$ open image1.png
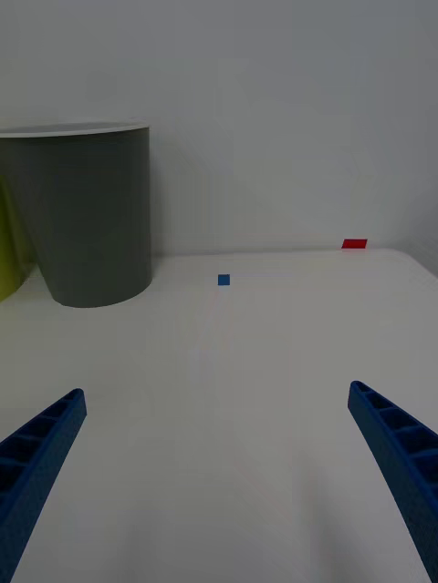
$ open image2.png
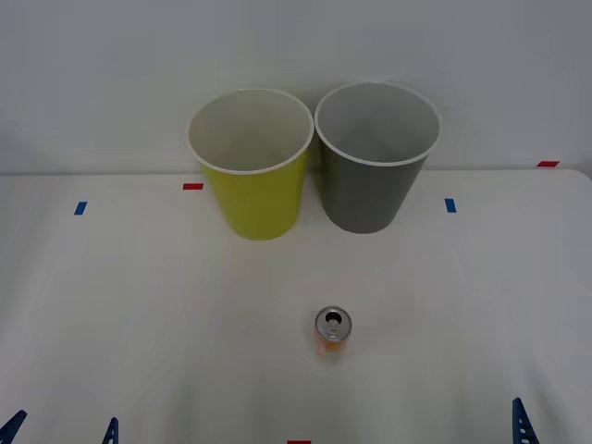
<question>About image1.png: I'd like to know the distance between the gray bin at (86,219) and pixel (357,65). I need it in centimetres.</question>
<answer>45.2</answer>
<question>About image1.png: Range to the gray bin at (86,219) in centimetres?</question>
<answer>43.8</answer>
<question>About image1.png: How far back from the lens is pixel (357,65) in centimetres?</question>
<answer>52.4</answer>
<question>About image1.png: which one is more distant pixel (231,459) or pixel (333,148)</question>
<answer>pixel (333,148)</answer>
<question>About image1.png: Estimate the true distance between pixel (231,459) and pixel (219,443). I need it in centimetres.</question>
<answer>1.9</answer>
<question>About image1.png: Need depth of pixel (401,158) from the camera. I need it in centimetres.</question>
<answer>59.9</answer>
